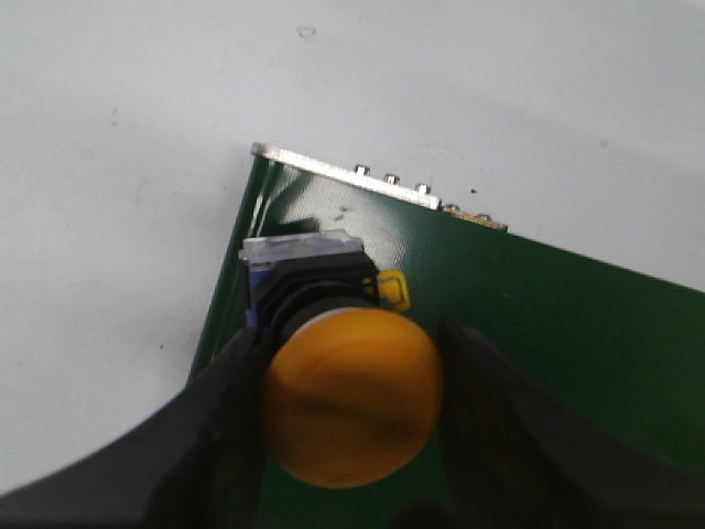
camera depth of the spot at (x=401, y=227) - 23 centimetres
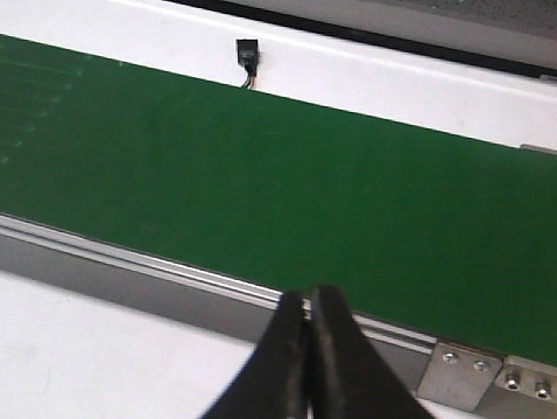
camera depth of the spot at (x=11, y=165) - 36 centimetres
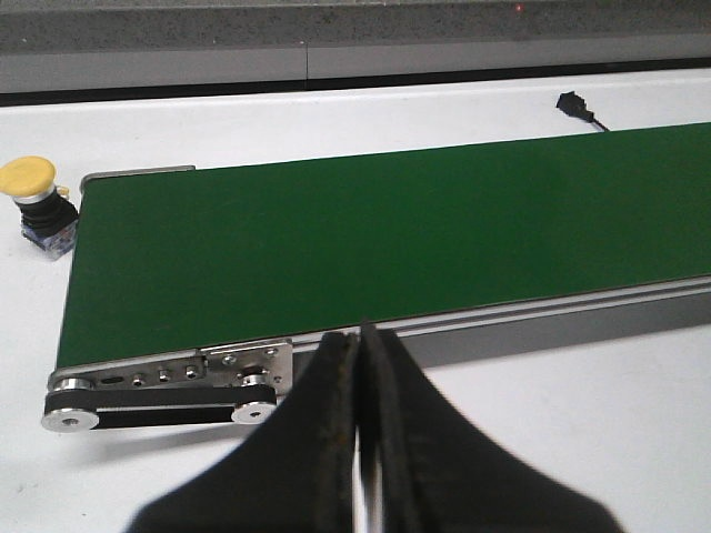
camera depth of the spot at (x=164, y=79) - 56 centimetres
